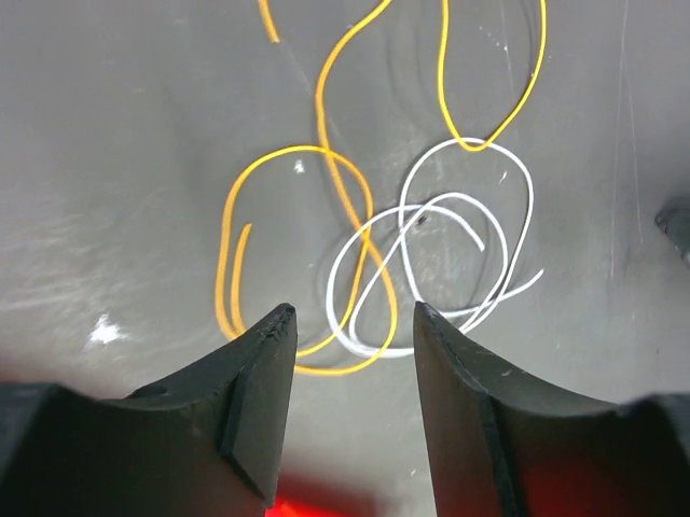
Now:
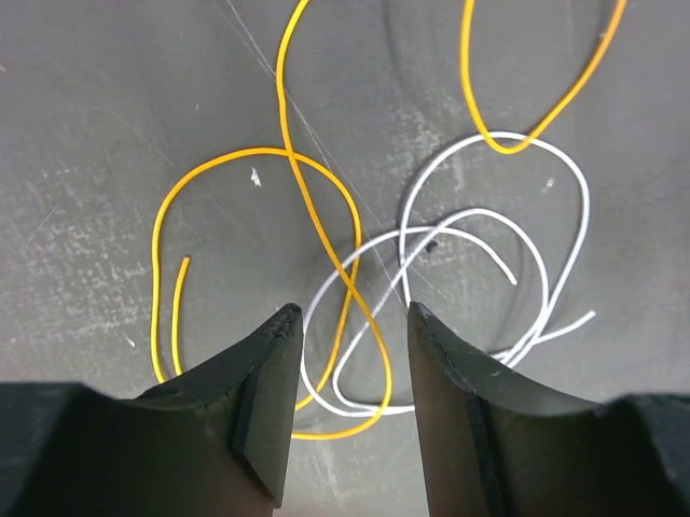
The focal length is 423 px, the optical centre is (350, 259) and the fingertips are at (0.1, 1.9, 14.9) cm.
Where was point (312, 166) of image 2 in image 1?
[338, 159]
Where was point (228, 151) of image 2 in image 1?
[282, 147]
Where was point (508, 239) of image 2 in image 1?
[477, 216]
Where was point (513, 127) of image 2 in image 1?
[476, 135]
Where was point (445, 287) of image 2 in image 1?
[433, 252]
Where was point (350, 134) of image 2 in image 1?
[365, 137]
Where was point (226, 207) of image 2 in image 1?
[279, 187]
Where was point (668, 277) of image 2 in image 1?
[598, 249]
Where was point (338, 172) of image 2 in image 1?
[357, 164]
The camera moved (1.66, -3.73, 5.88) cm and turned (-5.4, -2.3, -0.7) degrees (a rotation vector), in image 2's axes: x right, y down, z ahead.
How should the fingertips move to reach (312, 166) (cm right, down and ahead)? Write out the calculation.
In image 1: (338, 159)
Lens distortion: small
Without the rotation = (338, 159) rotated by (5.4, 2.3, 0.7) degrees = (356, 116)
Disparity in y = 116 - 166 = -50 px
Pixels from centre = 116 - 259 = -143 px
Depth = (focal length · move down - pixels from centre · move ahead) / disparity = (423 · (-3.73) - (-143) · 5.88) / (-50) = (-1577.79 - (-840.84)) / (-50) = -736.95 / (-50) = 14.7 cm
Right of the camera = (x - centre x) · depth / focal length = (312 - 350) · 14.7 / 423 = -1.3 cm
Down from the camera = (y - centre y) · depth / focal length = (166 - 259) · 14.7 / 423 = -3.2 cm
Offset = (right, down, depth) - fingertips = (-1.3, -3.2, 14.7) - (0.1, 1.9, 14.9) = (-1.4, -5.1, -0.2) cm
Between the fingers? no
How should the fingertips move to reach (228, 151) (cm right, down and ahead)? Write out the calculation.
In image 1: (282, 147)
Lens distortion: small
Without the rotation = (282, 147) rotated by (5.4, 2.3, 0.7) degrees = (299, 103)
Disparity in x = 299 - 228 = 71 px
Pixels from centre = 299 - 350 = -51 px
Depth = (focal length · move right - pixels from centre · move ahead) / disparity = (423 · 1.66 - (-51) · 5.88) / 71 = (702.18 - (-299.88)) / 71 = 1002.06 / 71 = 14.1 cm
Right of the camera = (x - centre x) · depth / focal length = (228 - 350) · 14.1 / 423 = -4.1 cm
Down from the camera = (y - centre y) · depth / focal length = (151 - 259) · 14.1 / 423 = -3.6 cm
Offset = (right, down, depth) - fingertips = (-4.1, -3.6, 14.1) - (0.1, 1.9, 14.9) = (-4.2, -5.5, -0.8) cm
Between the fingers? no
